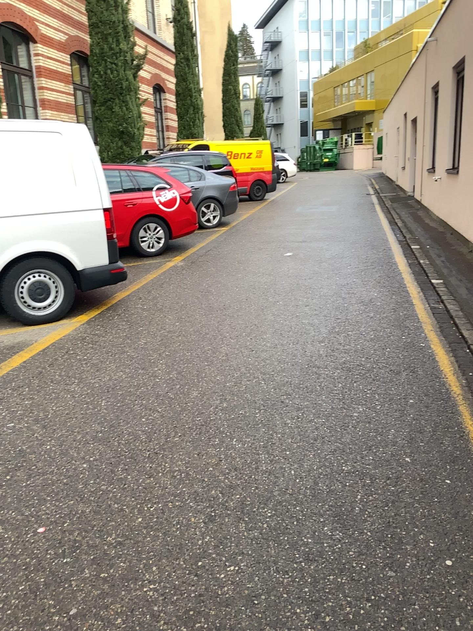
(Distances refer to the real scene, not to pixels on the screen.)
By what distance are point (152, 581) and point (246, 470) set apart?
788 millimetres

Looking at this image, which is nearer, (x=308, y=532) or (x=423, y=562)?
(x=423, y=562)

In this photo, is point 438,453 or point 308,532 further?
point 438,453

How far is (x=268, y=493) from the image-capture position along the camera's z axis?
2.46 m

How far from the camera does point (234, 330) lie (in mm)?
4672

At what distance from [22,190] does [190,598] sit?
3.99 m

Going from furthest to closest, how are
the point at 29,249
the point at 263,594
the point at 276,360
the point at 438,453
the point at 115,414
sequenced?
1. the point at 29,249
2. the point at 276,360
3. the point at 115,414
4. the point at 438,453
5. the point at 263,594

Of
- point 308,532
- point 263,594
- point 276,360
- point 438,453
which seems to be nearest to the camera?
point 263,594

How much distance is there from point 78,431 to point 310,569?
1624mm

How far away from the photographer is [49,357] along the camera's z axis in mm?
4223

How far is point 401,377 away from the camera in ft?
12.1

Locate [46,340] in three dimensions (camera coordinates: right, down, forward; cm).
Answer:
(-166, 28, 461)

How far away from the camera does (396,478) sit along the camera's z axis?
2557mm

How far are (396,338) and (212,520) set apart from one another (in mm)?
2647

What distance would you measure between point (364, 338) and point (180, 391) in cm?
175

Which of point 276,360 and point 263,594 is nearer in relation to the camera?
point 263,594

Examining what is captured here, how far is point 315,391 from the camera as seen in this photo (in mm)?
3504

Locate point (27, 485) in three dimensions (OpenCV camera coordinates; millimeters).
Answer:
(-1021, 867, 2570)

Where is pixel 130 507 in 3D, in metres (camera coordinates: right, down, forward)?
(-0.48, 0.91, 2.39)

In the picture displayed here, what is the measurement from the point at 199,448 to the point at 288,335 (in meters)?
1.89

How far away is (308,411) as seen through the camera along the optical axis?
324cm

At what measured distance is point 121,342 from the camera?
4480mm

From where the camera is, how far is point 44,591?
1.95 m
